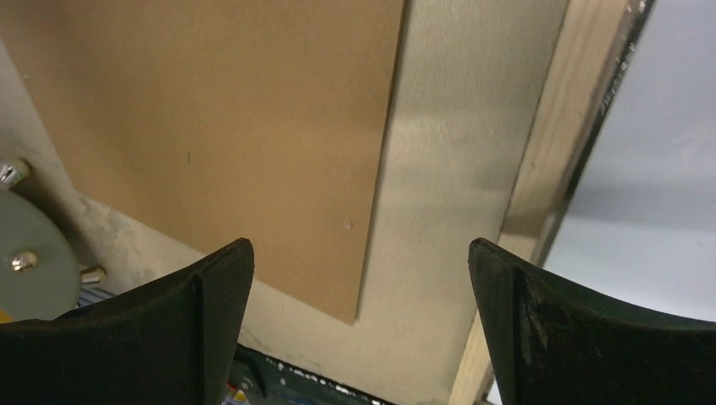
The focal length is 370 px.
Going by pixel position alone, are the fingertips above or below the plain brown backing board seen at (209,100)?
below
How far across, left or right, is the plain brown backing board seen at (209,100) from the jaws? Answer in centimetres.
8.8 centimetres to the left
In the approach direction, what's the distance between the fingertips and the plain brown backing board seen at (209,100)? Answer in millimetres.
100 millimetres
